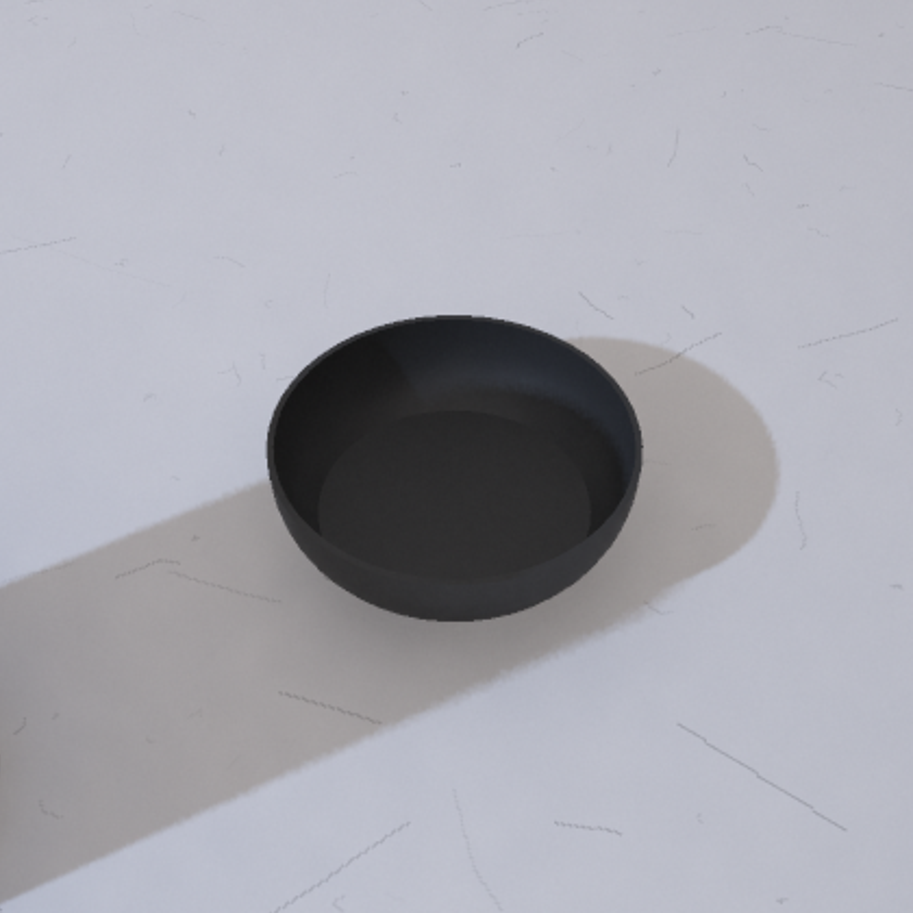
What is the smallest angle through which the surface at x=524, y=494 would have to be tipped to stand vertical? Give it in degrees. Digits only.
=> 90
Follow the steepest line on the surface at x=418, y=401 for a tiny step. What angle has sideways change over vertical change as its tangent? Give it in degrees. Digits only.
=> 40
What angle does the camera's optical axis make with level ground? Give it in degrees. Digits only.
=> 46
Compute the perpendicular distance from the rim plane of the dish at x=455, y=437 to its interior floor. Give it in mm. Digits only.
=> 23
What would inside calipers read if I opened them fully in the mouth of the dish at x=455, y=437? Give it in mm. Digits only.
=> 83
